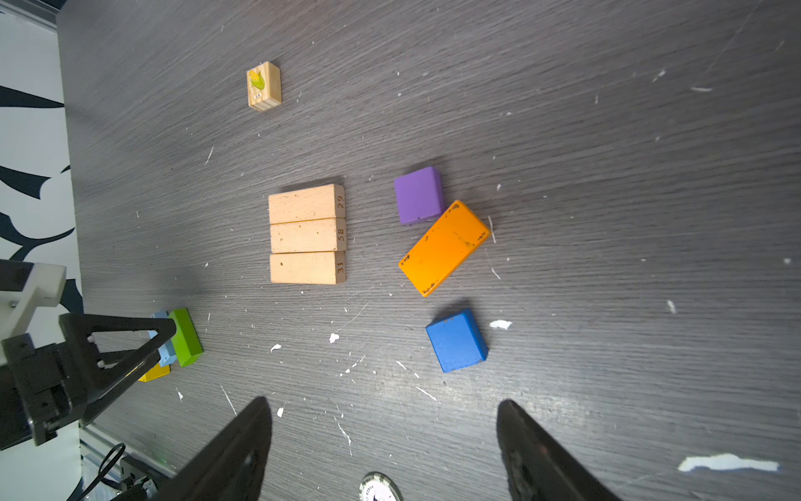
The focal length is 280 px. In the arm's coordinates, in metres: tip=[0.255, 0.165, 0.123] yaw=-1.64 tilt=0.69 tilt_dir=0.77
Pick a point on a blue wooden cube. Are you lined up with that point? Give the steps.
Blue wooden cube: at (457, 341)
Where the gripper would land if lowered vertically: (461, 334)
Error right in the picture ≈ -0.003 m
Error up in the picture ≈ -0.005 m
Picture right, in the arm's axes = (cos(yaw), sin(yaw)) = (cos(-1.64), sin(-1.64)) = (-0.069, -0.998)
Picture up, in the arm's axes = (-sin(yaw), cos(yaw)) = (0.998, -0.069)
Move = error right · picture right + error up · picture up = -0.003 · (-0.069, -0.998) + (-0.005) · (0.998, -0.069) = (-0.005, 0.003) m
Goal = tip + move = (0.255, 0.165) + (-0.005, 0.003) = (0.250, 0.168) m
Length of the move = √((-0.005)² + 0.003²) = 0.006 m
Lined up (within 0.02 m)? 0.006 < 0.02, so yes
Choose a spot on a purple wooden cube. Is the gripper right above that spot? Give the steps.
Purple wooden cube: at (418, 186)
Where the gripper would land if lowered vertically: (461, 334)
Error right in the picture ≈ -0.028 m
Error up in the picture ≈ 0.089 m
Picture right, in the arm's axes = (cos(yaw), sin(yaw)) = (cos(-1.64), sin(-1.64)) = (-0.069, -0.998)
Picture up, in the arm's axes = (-sin(yaw), cos(yaw)) = (0.998, -0.069)
Move = error right · picture right + error up · picture up = -0.028 · (-0.069, -0.998) + 0.089 · (0.998, -0.069) = (0.091, 0.022) m
Goal = tip + move = (0.255, 0.165) + (0.091, 0.022) = (0.346, 0.187) m
Length of the move = √(0.091² + 0.022²) = 0.094 m
Lined up (within 0.02 m)? 0.094 ≥ 0.02, so no
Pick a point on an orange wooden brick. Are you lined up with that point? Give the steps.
Orange wooden brick: at (457, 234)
Where the gripper would land if lowered vertically: (461, 334)
Error right in the picture ≈ -0.002 m
Error up in the picture ≈ 0.059 m
Picture right, in the arm's axes = (cos(yaw), sin(yaw)) = (cos(-1.64), sin(-1.64)) = (-0.069, -0.998)
Picture up, in the arm's axes = (-sin(yaw), cos(yaw)) = (0.998, -0.069)
Move = error right · picture right + error up · picture up = -0.002 · (-0.069, -0.998) + 0.059 · (0.998, -0.069) = (0.059, -0.002) m
Goal = tip + move = (0.255, 0.165) + (0.059, -0.002) = (0.314, 0.163) m
Length of the move = √(0.059² + (-0.002)²) = 0.059 m
Lined up (within 0.02 m)? 0.059 ≥ 0.02, so no
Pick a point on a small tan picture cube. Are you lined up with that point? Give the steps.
Small tan picture cube: at (265, 75)
Where the gripper would land if lowered vertically: (461, 334)
Error right in the picture ≈ -0.172 m
Error up in the picture ≈ 0.195 m
Picture right, in the arm's axes = (cos(yaw), sin(yaw)) = (cos(-1.64), sin(-1.64)) = (-0.069, -0.998)
Picture up, in the arm's axes = (-sin(yaw), cos(yaw)) = (0.998, -0.069)
Move = error right · picture right + error up · picture up = -0.172 · (-0.069, -0.998) + 0.195 · (0.998, -0.069) = (0.206, 0.158) m
Goal = tip + move = (0.255, 0.165) + (0.206, 0.158) = (0.461, 0.323) m
Length of the move = √(0.206² + 0.158²) = 0.260 m
Lined up (within 0.02 m)? 0.260 ≥ 0.02, so no
